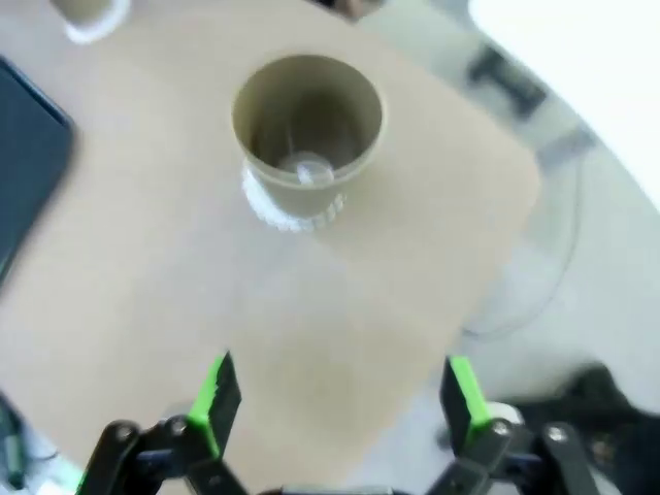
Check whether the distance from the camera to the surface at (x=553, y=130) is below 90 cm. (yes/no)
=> no
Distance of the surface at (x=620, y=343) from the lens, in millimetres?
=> 1242 mm
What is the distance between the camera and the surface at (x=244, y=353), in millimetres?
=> 331 mm
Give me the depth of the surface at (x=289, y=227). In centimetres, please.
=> 34.3 cm
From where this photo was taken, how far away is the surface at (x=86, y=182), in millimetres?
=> 331 mm
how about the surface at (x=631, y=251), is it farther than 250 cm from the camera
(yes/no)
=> no
